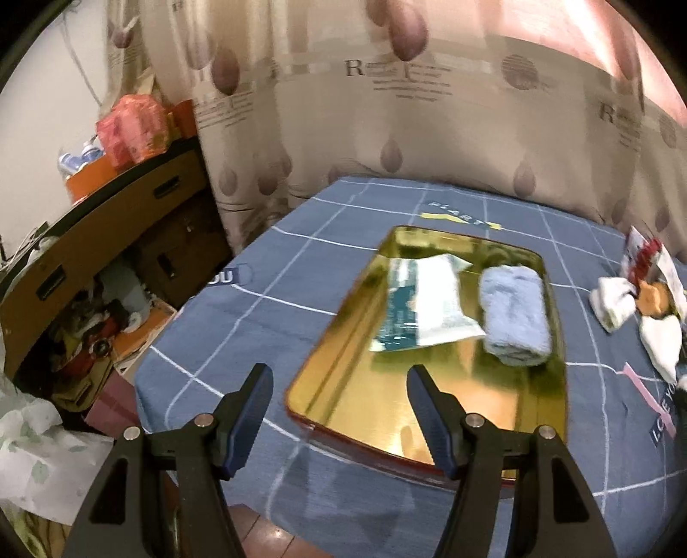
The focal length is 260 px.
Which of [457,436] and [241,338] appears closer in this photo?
[457,436]

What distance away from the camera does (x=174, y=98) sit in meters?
0.550

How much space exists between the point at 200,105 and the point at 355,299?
23.12 inches

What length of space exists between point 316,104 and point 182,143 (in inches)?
16.89

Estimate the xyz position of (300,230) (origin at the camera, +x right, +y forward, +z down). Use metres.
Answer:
(-0.060, 0.398, -0.102)

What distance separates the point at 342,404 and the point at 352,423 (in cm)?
1.7

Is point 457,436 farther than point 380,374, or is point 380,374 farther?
point 380,374

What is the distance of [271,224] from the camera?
2.560 ft

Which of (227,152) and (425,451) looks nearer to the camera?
(425,451)

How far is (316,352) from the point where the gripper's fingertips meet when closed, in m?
0.045

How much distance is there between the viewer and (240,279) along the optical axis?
0.323 m

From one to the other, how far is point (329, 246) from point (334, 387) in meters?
0.216

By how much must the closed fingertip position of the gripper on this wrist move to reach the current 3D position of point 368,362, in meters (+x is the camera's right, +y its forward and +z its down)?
(0.025, 0.083, 0.021)

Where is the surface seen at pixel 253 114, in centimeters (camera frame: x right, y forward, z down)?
(-22.0, 53.2, -46.5)

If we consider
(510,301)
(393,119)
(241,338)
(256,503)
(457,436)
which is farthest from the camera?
(393,119)

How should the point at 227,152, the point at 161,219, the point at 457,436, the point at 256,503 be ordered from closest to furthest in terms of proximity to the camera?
the point at 457,436 → the point at 256,503 → the point at 227,152 → the point at 161,219

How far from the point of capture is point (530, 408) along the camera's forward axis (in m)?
0.154

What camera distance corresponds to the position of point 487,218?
0.384 metres

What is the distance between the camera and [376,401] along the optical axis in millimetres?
188

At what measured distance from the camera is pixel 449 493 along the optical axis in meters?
0.126

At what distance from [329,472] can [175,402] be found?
0.154 meters

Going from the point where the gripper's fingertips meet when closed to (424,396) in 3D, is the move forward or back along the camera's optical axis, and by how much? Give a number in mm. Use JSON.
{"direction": "back", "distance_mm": 40}

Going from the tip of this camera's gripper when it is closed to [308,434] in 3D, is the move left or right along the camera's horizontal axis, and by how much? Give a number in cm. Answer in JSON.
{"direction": "left", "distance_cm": 2.2}

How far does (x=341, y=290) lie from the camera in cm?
29.4

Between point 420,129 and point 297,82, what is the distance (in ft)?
0.929

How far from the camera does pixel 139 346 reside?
0.623 m

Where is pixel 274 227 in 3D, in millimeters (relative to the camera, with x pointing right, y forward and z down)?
(-102, 400, -109)
